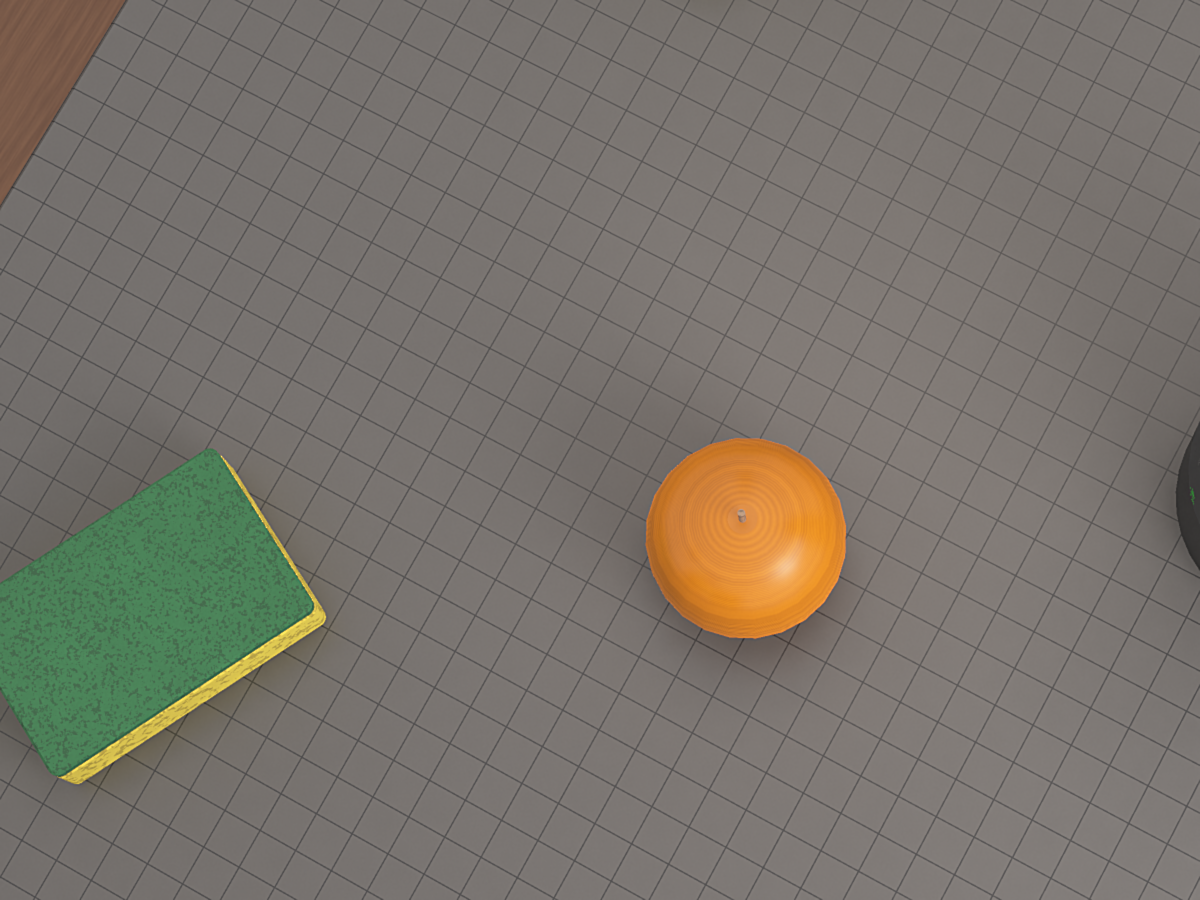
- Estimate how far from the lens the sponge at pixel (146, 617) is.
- The z-distance from the camera to the sponge at pixel (146, 617) is 988mm.
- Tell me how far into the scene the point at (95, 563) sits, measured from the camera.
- The point at (95, 563) has a depth from the camera of 994mm.
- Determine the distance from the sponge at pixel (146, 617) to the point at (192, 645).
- The real-world distance between the sponge at pixel (146, 617) and the point at (192, 645) is approximately 19mm.
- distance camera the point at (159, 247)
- From the viewpoint of this photo, the point at (159, 247) is 1049mm away.
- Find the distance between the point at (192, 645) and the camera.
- The point at (192, 645) sits 984mm from the camera.
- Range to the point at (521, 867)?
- The distance from the camera to the point at (521, 867) is 986mm.
